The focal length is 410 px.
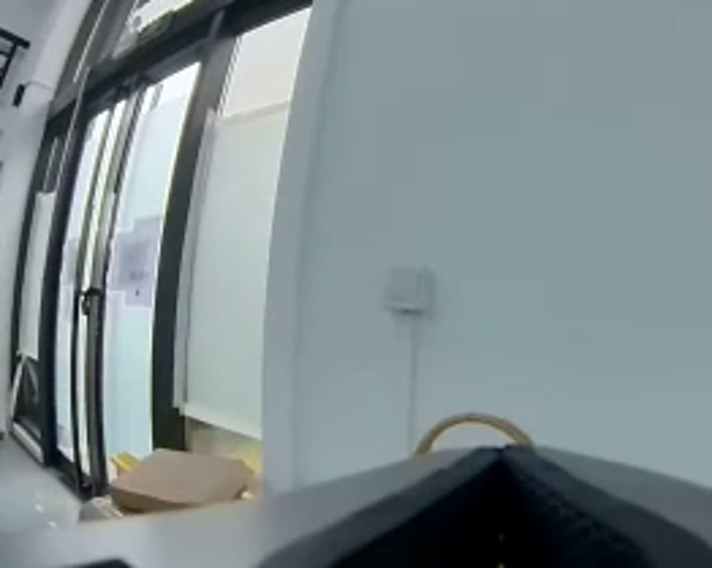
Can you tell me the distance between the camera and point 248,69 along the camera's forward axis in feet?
5.882

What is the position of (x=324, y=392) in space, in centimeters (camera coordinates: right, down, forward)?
(-7.1, 23.1, 90.6)

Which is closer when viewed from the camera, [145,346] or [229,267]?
[229,267]

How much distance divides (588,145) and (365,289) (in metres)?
0.525

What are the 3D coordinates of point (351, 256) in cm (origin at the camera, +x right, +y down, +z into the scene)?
(-1.0, -5.7, 89.4)

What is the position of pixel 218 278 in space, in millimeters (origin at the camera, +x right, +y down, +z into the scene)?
(-540, -17, 1688)

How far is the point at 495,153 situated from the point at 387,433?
23.21 inches

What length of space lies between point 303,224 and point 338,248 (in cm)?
11.5

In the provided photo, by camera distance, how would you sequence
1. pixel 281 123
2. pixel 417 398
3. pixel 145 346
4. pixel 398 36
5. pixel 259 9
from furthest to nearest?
pixel 145 346, pixel 259 9, pixel 281 123, pixel 398 36, pixel 417 398

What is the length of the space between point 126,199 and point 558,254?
2.281m

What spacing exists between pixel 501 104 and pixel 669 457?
28.30 inches

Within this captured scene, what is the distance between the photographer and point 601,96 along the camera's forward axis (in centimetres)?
60.2

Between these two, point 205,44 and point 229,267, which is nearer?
point 229,267

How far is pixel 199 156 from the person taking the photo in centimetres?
180.2

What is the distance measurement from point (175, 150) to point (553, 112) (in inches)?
72.77

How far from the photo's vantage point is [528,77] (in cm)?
69.0

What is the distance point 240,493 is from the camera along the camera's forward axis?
90.6 cm

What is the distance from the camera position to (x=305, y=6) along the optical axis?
1.651 m

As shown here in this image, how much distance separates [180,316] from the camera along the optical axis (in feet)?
5.830

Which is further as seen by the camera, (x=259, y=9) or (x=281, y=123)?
(x=259, y=9)

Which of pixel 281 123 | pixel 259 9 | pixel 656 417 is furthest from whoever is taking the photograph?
pixel 259 9

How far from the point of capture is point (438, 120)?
0.800 m

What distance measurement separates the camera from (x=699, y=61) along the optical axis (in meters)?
0.491
